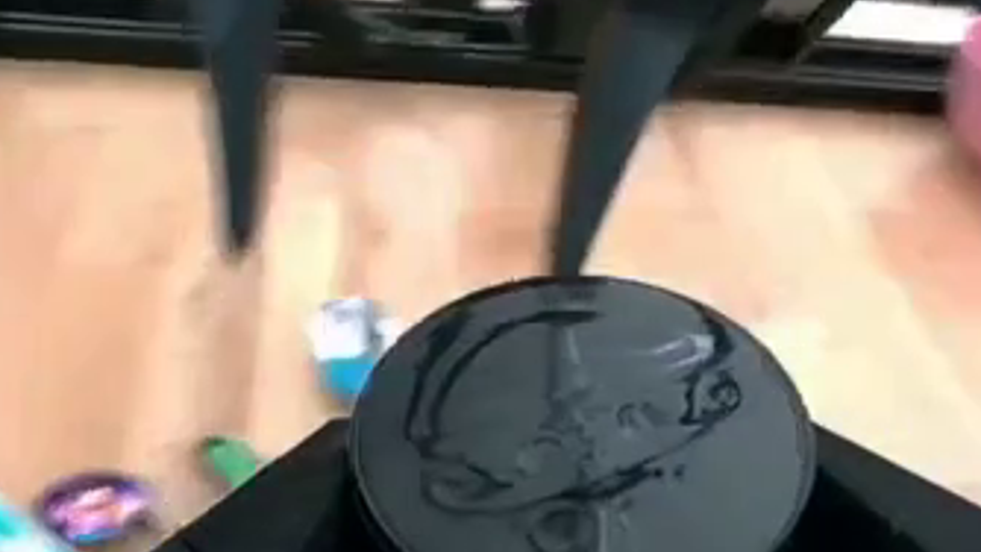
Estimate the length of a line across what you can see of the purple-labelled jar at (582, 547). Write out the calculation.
Actual span ≈ 3.5 cm
Edge pixels: (371, 547), (785, 547)
Apparent span = 785 - 371 = 414 px
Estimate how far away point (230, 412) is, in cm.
38.3
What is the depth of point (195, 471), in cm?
36.0
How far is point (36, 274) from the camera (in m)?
0.428
